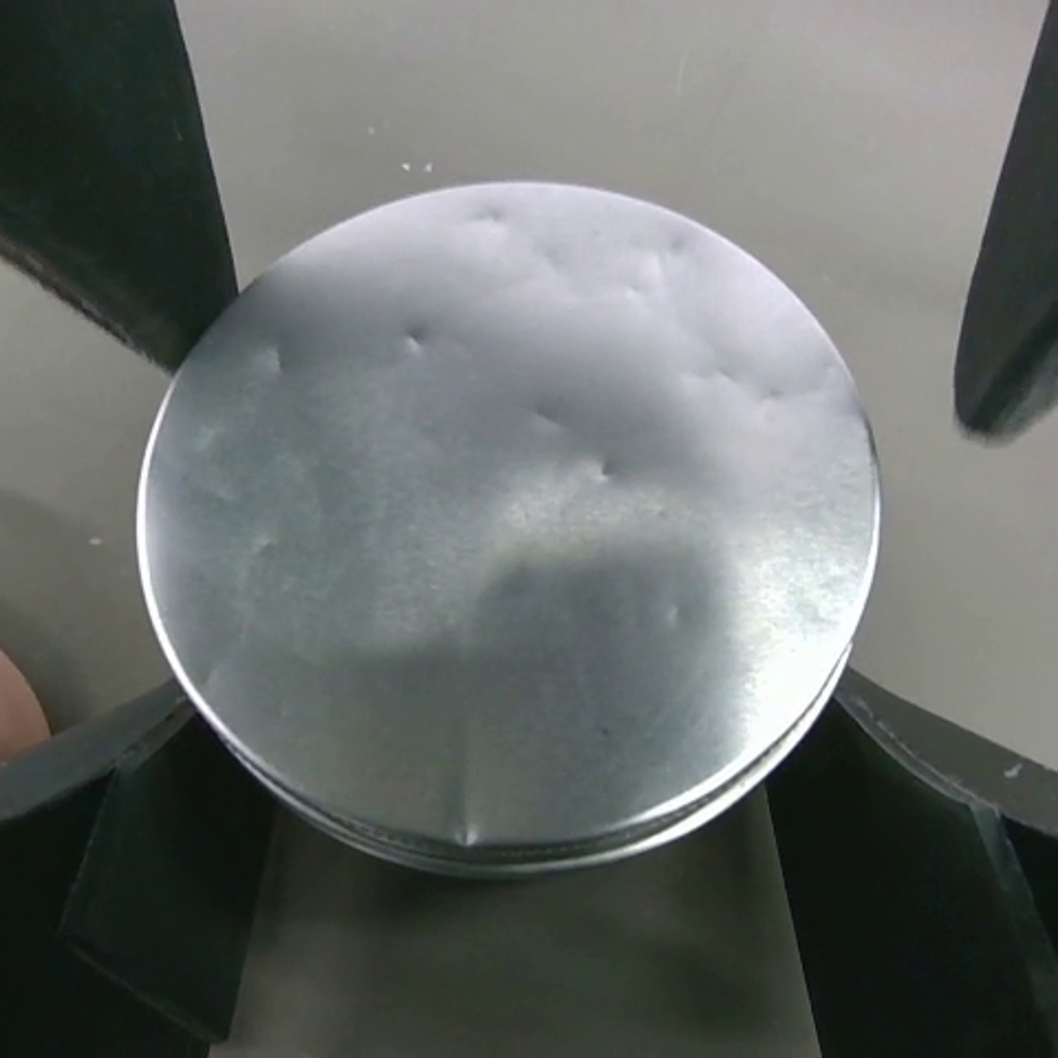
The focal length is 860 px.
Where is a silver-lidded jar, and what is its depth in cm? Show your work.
Pixel: (510, 486)
Edge pixels: (139, 529), (876, 529)
Apparent size = 876 - 139 = 737 px
Physical size: about 7.7 cm
Distance from the camera = focal length * physical size / apparent size = 860 * 7.7 / 737 = 9.0 cm
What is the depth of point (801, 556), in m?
0.087
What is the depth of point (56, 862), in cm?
7.0
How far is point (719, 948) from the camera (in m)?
0.134
